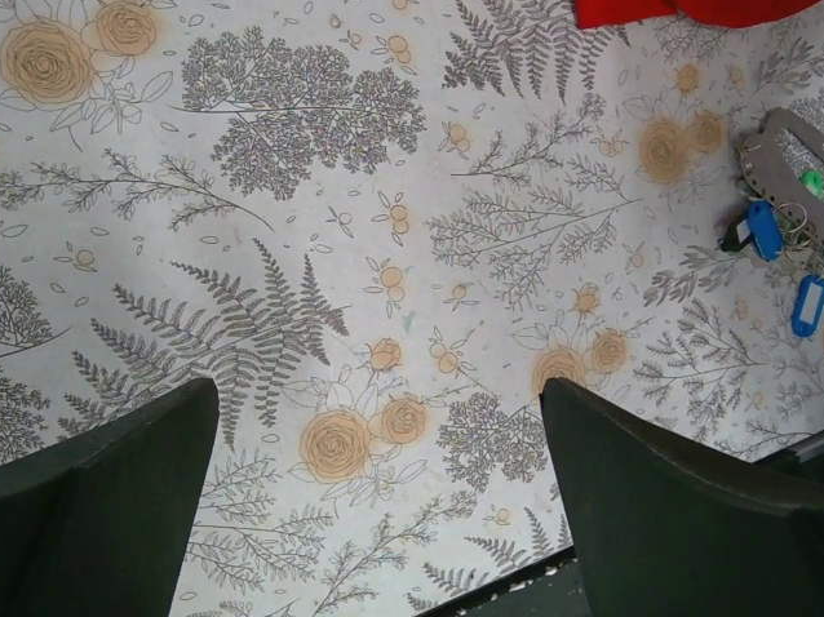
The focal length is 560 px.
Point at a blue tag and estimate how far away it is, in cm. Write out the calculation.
Position in the image: (813, 287)
Endpoints: (801, 337), (817, 275)
Apparent size = √((817 - 801)² + (337 - 275)²) = 64 px
Physical size ≈ 4.9 cm
Distance = focal length × physical size / apparent size = 560 × 4.9 / 64 = 42.9 cm
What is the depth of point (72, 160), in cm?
26.5
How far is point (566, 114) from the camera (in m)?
0.350
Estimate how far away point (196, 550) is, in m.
0.286
